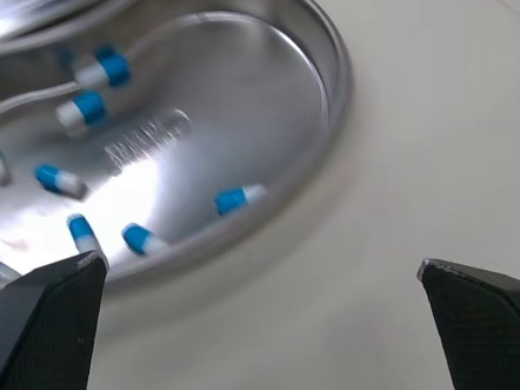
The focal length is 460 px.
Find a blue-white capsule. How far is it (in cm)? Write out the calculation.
Pixel: (226, 200)
Endpoints: (215, 207), (263, 186)
Size in the image = sqrt((263 - 215)^2 + (207 - 186)^2) = 52 px
Real size: about 1.9 cm
Depth = focal length * real size / size in the image = 460 * 1.9 / 52 = 16.8 cm
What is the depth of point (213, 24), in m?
0.209
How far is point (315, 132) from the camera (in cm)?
18.5
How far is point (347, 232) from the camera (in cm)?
16.8
